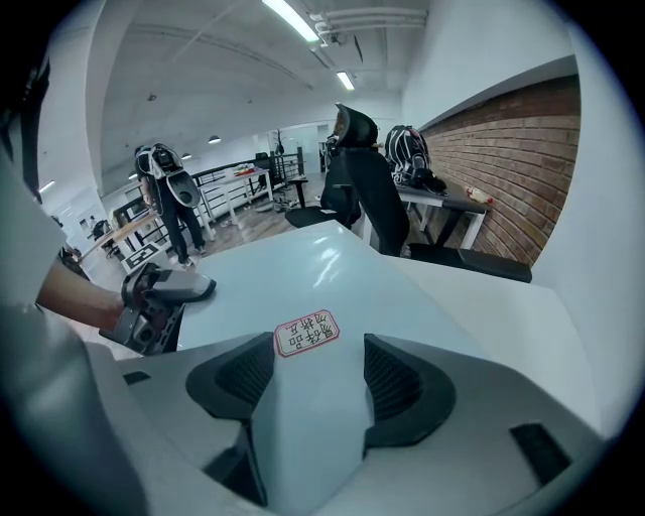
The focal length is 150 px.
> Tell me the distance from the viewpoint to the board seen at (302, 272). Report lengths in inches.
5.7
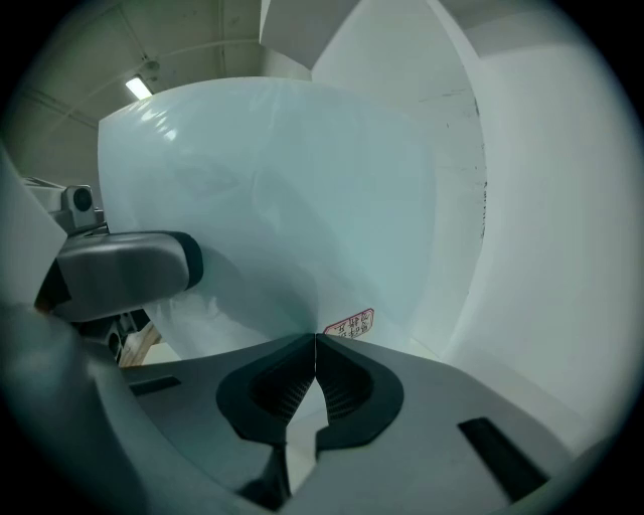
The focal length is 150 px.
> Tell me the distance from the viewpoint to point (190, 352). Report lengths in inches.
3.6
